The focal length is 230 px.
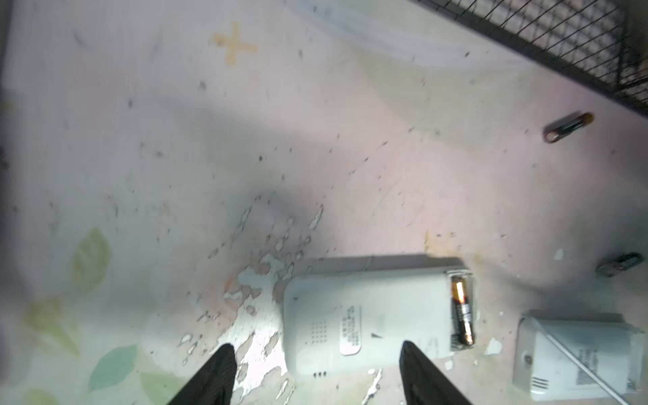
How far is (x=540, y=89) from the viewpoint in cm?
18.5

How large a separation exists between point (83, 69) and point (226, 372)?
156mm

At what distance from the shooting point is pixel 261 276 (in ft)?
0.450

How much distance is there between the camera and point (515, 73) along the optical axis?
0.180m

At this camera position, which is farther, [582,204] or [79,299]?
[582,204]

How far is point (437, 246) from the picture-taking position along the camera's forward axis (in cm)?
16.4

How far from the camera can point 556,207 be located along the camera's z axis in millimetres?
190

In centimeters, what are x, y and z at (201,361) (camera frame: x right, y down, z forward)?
(-6.5, 7.5, 13.0)

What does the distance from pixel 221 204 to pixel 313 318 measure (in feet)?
0.268

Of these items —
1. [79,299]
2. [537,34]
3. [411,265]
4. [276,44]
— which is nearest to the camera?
[79,299]

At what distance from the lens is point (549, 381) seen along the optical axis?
165 mm

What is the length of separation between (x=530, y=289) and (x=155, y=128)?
28.6 cm

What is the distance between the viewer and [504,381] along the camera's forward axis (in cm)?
17.7

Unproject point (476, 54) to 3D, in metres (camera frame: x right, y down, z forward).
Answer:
(0.122, -0.118, 0.171)

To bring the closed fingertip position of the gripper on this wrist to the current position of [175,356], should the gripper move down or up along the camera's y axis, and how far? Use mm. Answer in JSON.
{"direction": "down", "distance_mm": 19}

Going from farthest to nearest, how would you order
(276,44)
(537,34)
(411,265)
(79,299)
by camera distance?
1. (537,34)
2. (411,265)
3. (276,44)
4. (79,299)

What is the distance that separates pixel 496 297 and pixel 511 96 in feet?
0.483

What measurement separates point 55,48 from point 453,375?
30.3cm

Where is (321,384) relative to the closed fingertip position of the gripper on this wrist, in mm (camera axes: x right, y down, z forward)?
(5, 46, 51)

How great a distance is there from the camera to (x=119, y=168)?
121 millimetres

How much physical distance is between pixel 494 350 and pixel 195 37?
0.285 meters

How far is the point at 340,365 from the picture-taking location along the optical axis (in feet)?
0.440

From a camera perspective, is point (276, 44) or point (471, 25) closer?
point (276, 44)

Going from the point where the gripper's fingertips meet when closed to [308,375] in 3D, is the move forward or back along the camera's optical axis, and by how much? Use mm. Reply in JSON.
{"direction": "forward", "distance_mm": 38}

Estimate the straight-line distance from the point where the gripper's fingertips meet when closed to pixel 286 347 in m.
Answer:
0.047

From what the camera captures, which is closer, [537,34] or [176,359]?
[176,359]

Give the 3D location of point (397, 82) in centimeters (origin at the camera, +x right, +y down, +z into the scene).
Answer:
(5.7, -9.0, 15.7)
